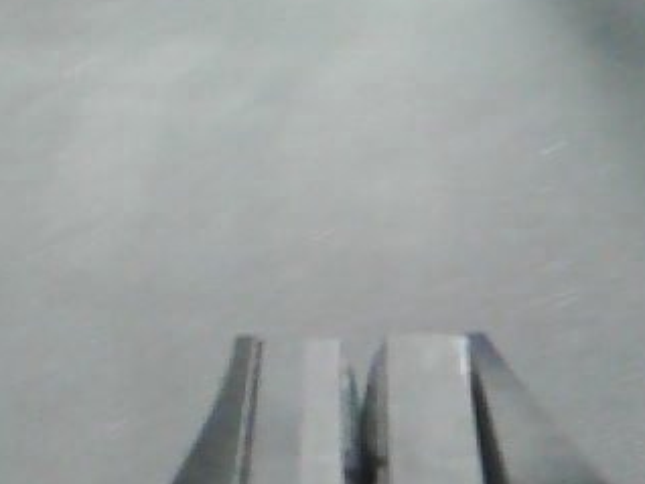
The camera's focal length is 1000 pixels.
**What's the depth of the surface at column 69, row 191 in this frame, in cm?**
Estimated at 51.0 cm.

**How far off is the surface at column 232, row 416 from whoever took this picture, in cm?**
Depth: 9.6 cm.

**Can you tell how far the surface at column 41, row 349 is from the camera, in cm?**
Somewhere near 40.9 cm.

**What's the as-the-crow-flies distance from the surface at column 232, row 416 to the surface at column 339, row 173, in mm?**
Close to 416 mm.

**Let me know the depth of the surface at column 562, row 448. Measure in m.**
Approximately 0.088 m.

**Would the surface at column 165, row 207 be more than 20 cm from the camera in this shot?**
Yes

